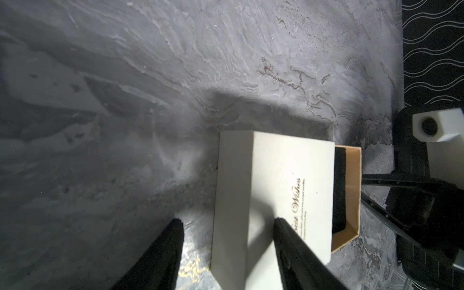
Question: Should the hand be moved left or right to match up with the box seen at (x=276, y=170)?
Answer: right

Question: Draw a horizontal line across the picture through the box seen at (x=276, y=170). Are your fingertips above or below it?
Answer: below

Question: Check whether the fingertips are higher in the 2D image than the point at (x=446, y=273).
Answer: yes

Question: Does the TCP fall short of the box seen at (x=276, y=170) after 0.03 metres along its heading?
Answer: no

